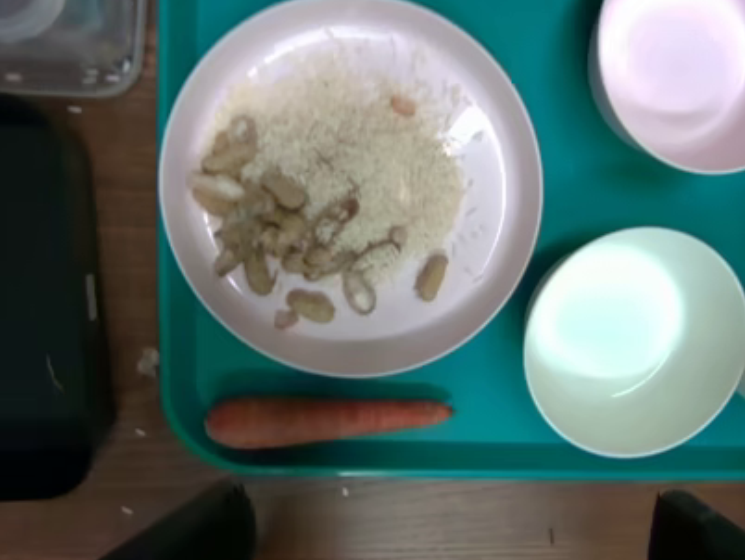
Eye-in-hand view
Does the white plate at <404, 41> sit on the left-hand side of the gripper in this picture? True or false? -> true
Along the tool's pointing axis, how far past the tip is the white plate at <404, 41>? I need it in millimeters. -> 252 millimeters forward.
